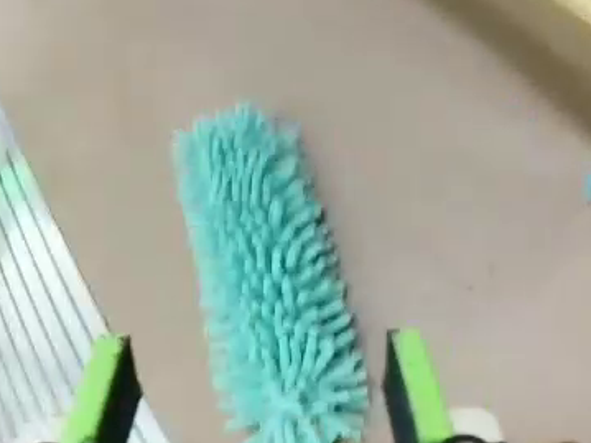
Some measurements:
Give a pixel on a duster, and its distance along the optical axis in cm.
Answer: (x=269, y=275), 44cm
i need the depth for point (x=84, y=112)
[cm]
Answer: 63
Kindly provide the distance between point (x=295, y=195) and point (x=239, y=236). [cm]
Answer: 5
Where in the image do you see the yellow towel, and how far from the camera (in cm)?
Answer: Not visible.
